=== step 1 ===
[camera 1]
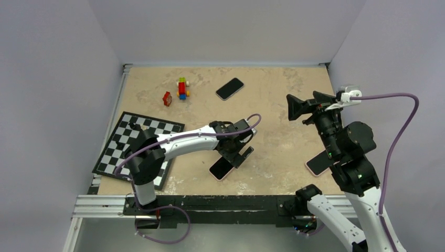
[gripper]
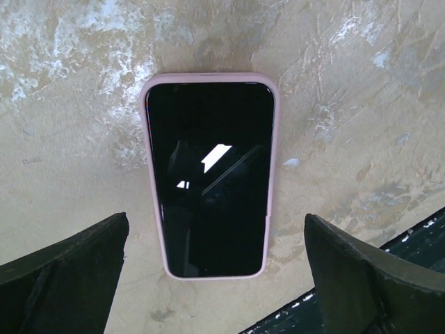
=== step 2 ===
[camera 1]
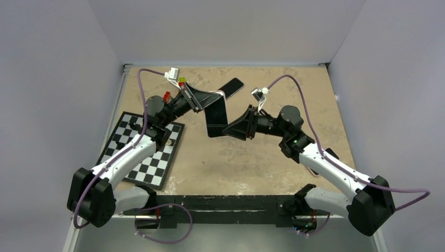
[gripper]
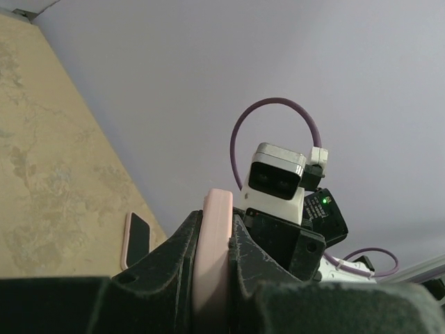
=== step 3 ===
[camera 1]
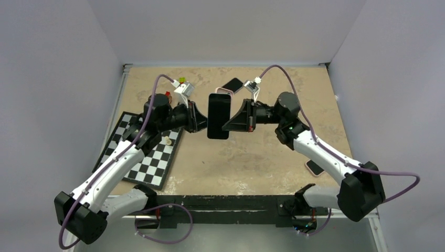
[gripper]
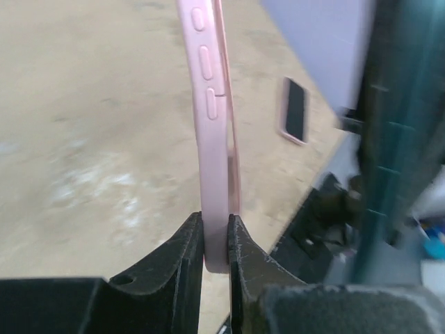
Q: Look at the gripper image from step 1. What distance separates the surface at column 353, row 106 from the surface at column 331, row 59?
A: 32mm.
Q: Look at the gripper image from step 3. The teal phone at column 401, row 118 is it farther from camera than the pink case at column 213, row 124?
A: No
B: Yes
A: B: Yes
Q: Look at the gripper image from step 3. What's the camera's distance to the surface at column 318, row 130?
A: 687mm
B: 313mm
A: A: 687mm
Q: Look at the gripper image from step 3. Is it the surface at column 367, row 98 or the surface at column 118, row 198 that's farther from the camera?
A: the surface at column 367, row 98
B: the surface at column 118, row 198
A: B: the surface at column 118, row 198
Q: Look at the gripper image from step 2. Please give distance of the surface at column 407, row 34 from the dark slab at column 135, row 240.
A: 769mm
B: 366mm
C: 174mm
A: A: 769mm
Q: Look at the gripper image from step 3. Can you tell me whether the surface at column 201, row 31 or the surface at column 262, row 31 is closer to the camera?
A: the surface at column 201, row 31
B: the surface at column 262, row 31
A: A: the surface at column 201, row 31
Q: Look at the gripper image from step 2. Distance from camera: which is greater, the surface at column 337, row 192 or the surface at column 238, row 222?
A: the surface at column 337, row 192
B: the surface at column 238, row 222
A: A: the surface at column 337, row 192
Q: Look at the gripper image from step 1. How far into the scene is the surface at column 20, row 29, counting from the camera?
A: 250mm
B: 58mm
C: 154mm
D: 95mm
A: C: 154mm
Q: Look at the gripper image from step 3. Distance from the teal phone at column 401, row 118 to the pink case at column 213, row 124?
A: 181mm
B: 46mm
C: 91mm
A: C: 91mm
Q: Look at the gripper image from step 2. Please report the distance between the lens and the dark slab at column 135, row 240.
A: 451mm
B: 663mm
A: B: 663mm
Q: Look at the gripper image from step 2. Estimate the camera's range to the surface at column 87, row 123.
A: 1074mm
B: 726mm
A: B: 726mm
